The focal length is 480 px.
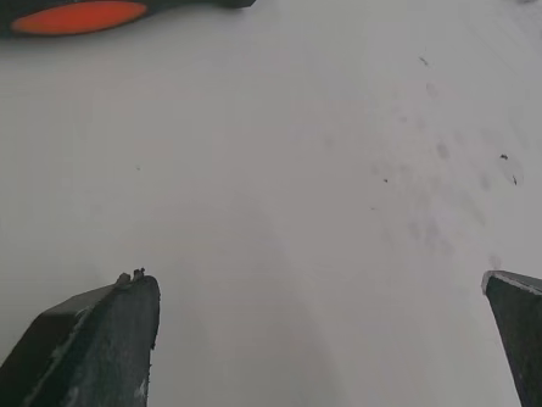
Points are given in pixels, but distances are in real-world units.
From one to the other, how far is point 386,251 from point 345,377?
4.5cm

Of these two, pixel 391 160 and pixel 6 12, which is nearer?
pixel 6 12

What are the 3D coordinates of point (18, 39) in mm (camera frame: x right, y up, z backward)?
(-63, 41, -123)

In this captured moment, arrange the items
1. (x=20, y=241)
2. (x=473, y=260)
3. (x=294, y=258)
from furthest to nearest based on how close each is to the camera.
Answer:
1. (x=473, y=260)
2. (x=294, y=258)
3. (x=20, y=241)

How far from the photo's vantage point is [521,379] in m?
0.082

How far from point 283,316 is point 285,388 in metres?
0.018

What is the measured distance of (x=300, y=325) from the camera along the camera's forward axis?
0.410 ft

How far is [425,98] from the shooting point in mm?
195

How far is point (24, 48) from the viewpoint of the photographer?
12.2 cm

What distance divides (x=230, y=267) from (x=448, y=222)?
92 millimetres

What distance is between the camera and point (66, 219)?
11.0 centimetres

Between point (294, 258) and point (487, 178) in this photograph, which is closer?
point (294, 258)

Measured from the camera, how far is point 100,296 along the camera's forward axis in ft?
0.250

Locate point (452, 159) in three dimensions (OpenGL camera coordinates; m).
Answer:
(0.072, 0.018, -0.189)

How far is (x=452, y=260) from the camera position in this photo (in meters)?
0.166

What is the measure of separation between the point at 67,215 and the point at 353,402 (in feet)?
0.281

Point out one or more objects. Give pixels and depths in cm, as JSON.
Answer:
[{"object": "bare table", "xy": [327, 151], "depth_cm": 15.8}]

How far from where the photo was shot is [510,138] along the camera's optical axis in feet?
0.702
